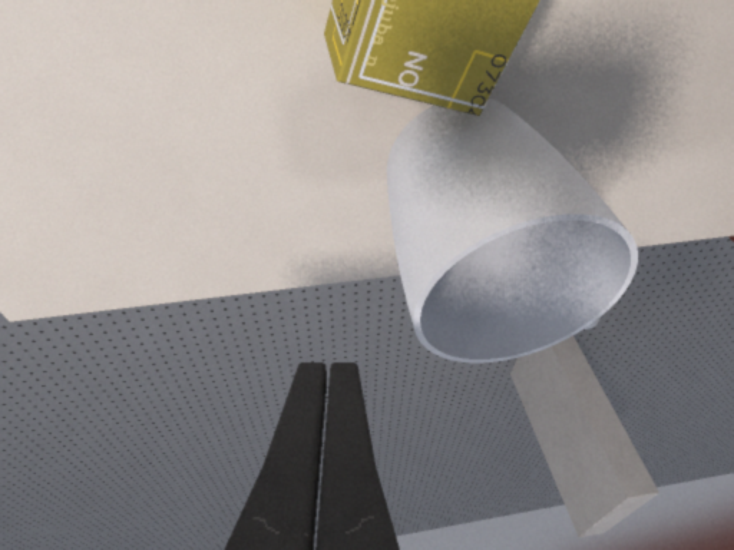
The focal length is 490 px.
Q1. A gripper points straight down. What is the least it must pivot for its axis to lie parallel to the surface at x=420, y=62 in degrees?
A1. Roughly 90 degrees

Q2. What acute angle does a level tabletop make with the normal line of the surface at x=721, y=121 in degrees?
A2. Roughly 90 degrees

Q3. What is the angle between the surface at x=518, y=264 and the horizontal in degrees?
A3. Roughly 85 degrees

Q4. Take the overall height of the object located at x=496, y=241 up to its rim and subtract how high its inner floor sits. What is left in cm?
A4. Roughly 7.3 cm

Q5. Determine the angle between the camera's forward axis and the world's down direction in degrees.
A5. Roughly 49 degrees

